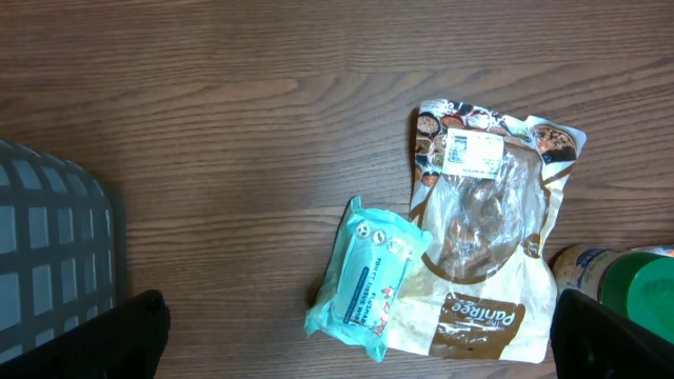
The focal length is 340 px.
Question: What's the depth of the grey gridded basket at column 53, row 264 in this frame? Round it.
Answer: 20 centimetres

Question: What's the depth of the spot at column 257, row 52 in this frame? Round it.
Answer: 32 centimetres

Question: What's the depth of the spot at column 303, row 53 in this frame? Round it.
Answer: 32 centimetres

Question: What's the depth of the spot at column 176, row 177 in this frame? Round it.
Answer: 31 centimetres

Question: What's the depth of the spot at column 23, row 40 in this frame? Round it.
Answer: 31 centimetres

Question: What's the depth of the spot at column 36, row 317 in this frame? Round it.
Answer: 18 centimetres

